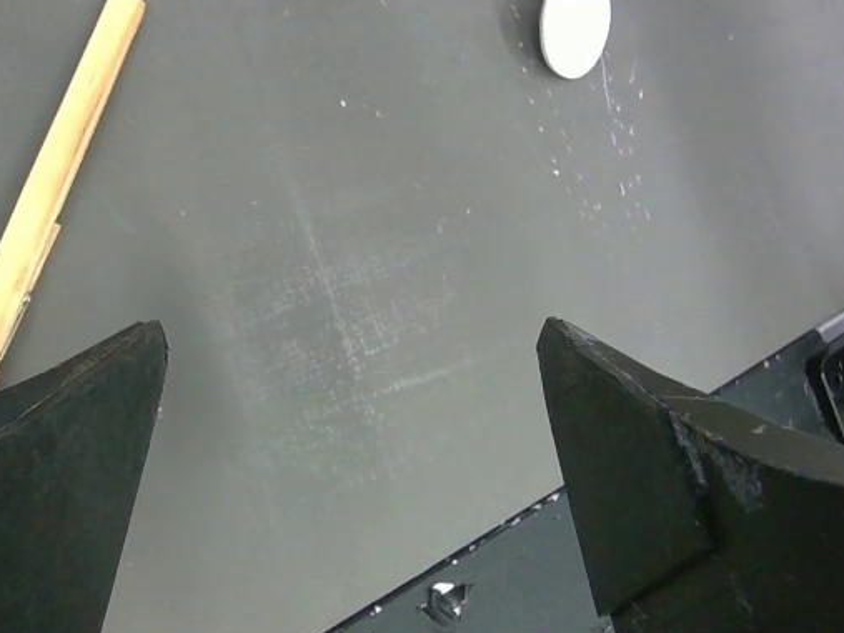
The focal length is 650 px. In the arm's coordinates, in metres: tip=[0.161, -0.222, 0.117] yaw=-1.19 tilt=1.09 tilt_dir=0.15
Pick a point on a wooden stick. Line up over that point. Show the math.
Wooden stick: at (30, 232)
Going straight down, the gripper lands at: (240, 350)
Gap right in the picture ≈ -0.074 m
Gap up in the picture ≈ 0.036 m
Picture right, in the arm's axes = (cos(yaw), sin(yaw)) = (cos(-1.19), sin(-1.19)) = (0.372, -0.928)
Picture up, in the arm's axes = (-sin(yaw), cos(yaw)) = (0.928, 0.372)
Move = gap right * picture right + gap up * picture up = -0.074 * (0.372, -0.928) + 0.036 * (0.928, 0.372) = (0.006, 0.082) m
New position = tip + move = (0.161, -0.222) + (0.006, 0.082) = (0.167, -0.140) m
Length of the move = sqrt(0.006^2 + 0.082^2) = 0.082 m
Lined up to begin with (within 0.02 m)? 0.082 >= 0.02, so no
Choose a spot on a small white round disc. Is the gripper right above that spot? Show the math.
Small white round disc: at (575, 19)
Going straight down, the gripper lands at: (240, 350)
Gap right in the picture ≈ 0.152 m
Gap up in the picture ≈ 0.156 m
Picture right, in the arm's axes = (cos(yaw), sin(yaw)) = (cos(-1.19), sin(-1.19)) = (0.372, -0.928)
Picture up, in the arm's axes = (-sin(yaw), cos(yaw)) = (0.928, 0.372)
Move = gap right * picture right + gap up * picture up = 0.152 * (0.372, -0.928) + 0.156 * (0.928, 0.372) = (0.201, -0.083) m
New position = tip + move = (0.161, -0.222) + (0.201, -0.083) = (0.362, -0.305) m
Length of the move = sqrt(0.201^2 + (-0.083)^2) = 0.217 m
Lined up (within 0.02 m)? 0.217 >= 0.02, so no
